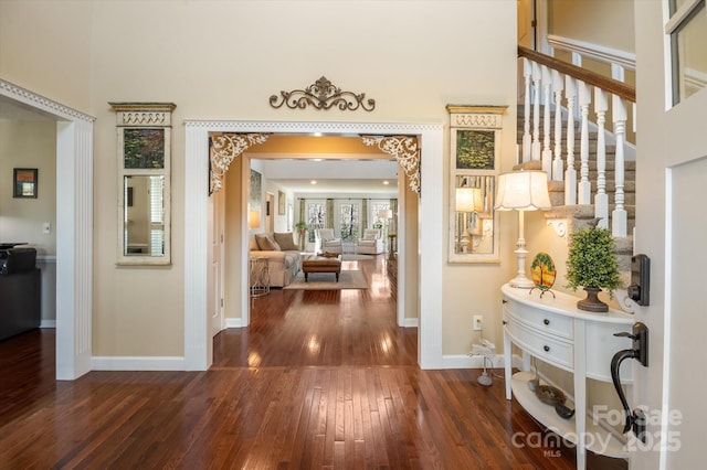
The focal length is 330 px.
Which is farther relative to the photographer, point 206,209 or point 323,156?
point 323,156

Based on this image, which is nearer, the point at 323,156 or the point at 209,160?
the point at 209,160

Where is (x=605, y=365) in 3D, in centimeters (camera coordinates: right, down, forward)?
(119, 62, 154)

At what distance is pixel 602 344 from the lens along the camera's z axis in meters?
1.56

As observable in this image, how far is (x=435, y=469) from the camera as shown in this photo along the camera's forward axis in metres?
1.69

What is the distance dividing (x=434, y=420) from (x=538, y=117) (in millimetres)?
2422

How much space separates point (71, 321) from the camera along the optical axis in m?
2.64

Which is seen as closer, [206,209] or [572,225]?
[572,225]

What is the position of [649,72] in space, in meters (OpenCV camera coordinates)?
(0.78, -0.43, 0.87)

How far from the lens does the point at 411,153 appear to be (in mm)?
2971

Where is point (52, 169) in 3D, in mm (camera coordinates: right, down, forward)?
(-3573, -780, 3889)

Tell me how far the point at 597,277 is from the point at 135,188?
3.37 m

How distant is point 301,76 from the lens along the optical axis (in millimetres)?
2869

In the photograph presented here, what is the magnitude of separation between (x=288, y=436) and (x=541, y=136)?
300cm

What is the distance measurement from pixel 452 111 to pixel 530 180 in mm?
1048

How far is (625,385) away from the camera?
169cm

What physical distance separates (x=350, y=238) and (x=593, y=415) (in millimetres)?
12729

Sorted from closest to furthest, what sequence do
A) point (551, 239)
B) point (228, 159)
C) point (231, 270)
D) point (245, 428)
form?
point (245, 428), point (551, 239), point (228, 159), point (231, 270)

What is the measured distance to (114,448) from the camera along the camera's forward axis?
1834 millimetres

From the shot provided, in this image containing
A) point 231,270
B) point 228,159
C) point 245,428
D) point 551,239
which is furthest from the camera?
point 231,270

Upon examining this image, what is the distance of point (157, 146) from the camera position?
2814mm

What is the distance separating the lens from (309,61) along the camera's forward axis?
287 centimetres

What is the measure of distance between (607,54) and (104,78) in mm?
4650
